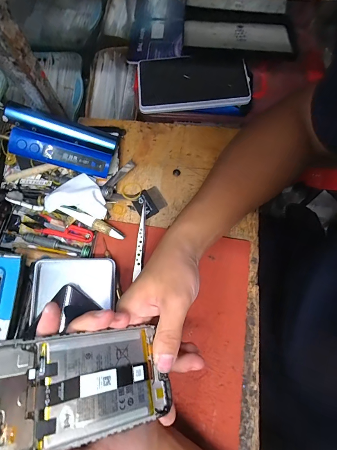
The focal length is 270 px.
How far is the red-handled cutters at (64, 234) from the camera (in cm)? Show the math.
Edges: (21, 223), (94, 236)
Real size parallel to the image plane ≈ 10.2 cm
Size in the image = √((94 - 21)² + (236 - 223)²) = 74 px
Depth = focal length × real size / size in the image = 270 × 10.2 / 74 = 37.2 cm
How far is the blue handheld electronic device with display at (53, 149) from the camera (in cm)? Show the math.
Edges: (8, 138), (110, 168)
Real size parallel to the image plane ≈ 14.1 cm
Size in the image = √((110 - 8)² + (168 - 138)²) = 106 px
Depth = focal length × real size / size in the image = 270 × 14.1 / 106 = 35.9 cm
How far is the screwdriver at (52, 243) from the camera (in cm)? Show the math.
Edges: (3, 238), (91, 250)
Real size parallel to the image plane ≈ 12.1 cm
Size in the image = √((91 - 3)² + (250 - 238)²) = 89 px
Depth = focal length × real size / size in the image = 270 × 12.1 / 89 = 36.7 cm
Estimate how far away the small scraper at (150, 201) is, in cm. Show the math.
Edges: (136, 211), (161, 194)
Real size parallel to the image plane ≈ 4.3 cm
Size in the image = √((161 - 136)² + (211 - 194)²) = 30 px
Depth = focal length × real size / size in the image = 270 × 4.3 / 30 = 38.7 cm
